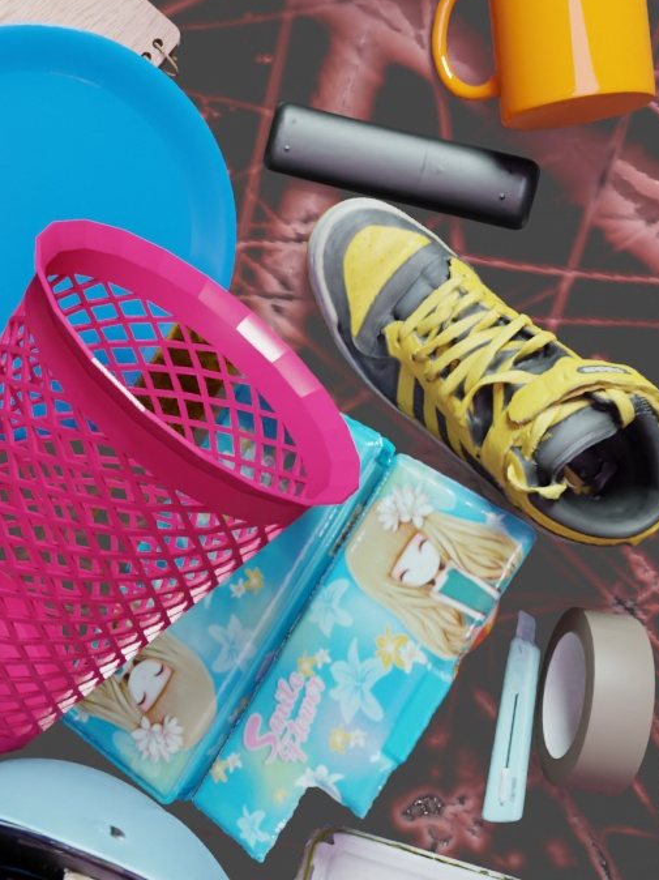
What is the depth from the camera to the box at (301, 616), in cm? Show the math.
Edge pixels: (464, 487), (160, 802)
Physical size parallel to the image plane ≈ 23.3 cm
Apparent size = √((464 - 160)² + (802 - 487)²) = 438 px
Focal length ≈ 1200 px
Distance = focal length · physical size / apparent size = 1200 · 23.3 / 438 = 63.8 cm
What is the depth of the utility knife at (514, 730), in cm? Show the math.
Edge pixels: (528, 614), (501, 823)
Physical size parallel to the image plane ≈ 11.8 cm
Apparent size = √((528 - 501)² + (823 - 614)²) = 211 px
Distance = focal length · physical size / apparent size = 1200 · 11.8 / 211 = 67.1 cm
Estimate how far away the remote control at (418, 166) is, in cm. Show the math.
Edge pixels: (268, 135), (533, 198)
Physical size parallel to the image plane ≈ 15.1 cm
Apparent size = √((533 - 268)² + (198 - 135)²) = 272 px
Distance = focal length · physical size / apparent size = 1200 · 15.1 / 272 = 66.6 cm
